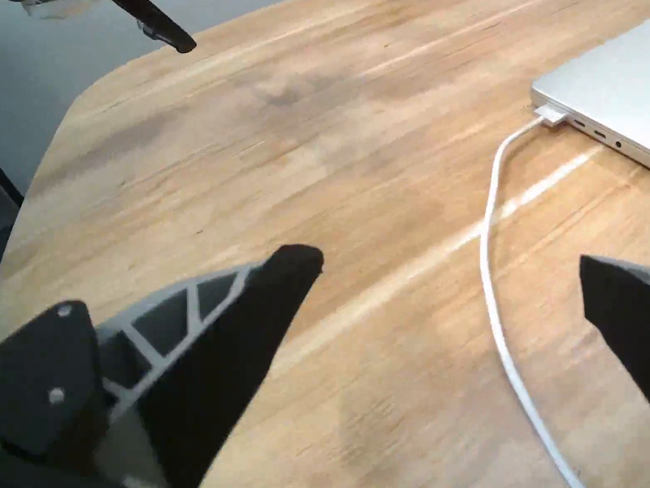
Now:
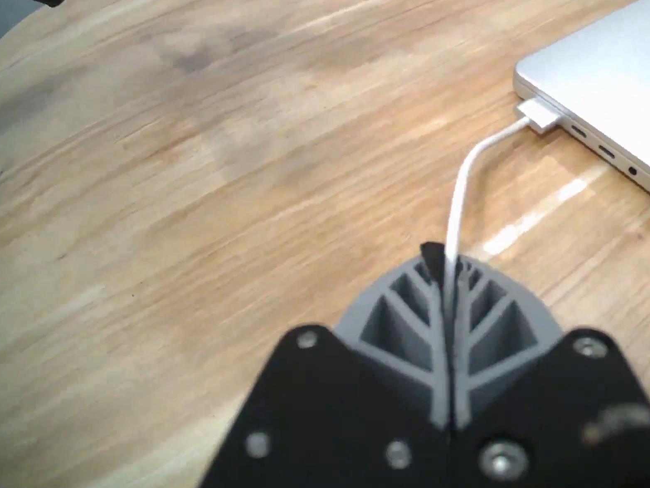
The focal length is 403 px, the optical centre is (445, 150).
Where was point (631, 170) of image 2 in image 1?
[617, 144]
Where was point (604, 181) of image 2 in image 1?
[600, 155]
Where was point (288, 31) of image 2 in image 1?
[356, 75]
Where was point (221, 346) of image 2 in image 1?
[339, 269]
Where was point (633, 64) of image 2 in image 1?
[617, 77]
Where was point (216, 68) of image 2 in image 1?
[304, 103]
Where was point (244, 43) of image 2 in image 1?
[323, 85]
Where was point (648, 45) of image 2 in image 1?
[628, 63]
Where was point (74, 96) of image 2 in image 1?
[184, 127]
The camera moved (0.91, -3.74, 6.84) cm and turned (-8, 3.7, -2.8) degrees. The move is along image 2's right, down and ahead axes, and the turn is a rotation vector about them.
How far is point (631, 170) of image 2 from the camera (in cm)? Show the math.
Match in image 1: (617, 144)
Lens distortion: small
Corrected for the turn = (617, 144) rotated by (8, -3.7, 2.8) degrees = (590, 96)
Shift in y = 96 - 170 = -74 px
Pixels from centre = 96 - 150 = -54 px
Depth = (focal length * move down - pixels from centre * move ahead) / shift = (403 * (-3.74) - (-54) * 6.84) / (-74) = (-1507.22 - (-369.36)) / (-74) = -1137.86 / (-74) = 15.4 cm
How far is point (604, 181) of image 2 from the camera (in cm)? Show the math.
Match in image 1: (600, 155)
Lens distortion: small
Corrected for the turn = (600, 155) rotated by (8, -3.7, 2.8) degrees = (573, 106)
Shift in y = 106 - 181 = -75 px
Pixels from centre = 106 - 150 = -44 px
Depth = (focal length * move down - pixels from centre * move ahead) / shift = (403 * (-3.74) - (-44) * 6.84) / (-75) = (-1507.22 - (-300.96)) / (-75) = -1206.26 / (-75) = 16.1 cm
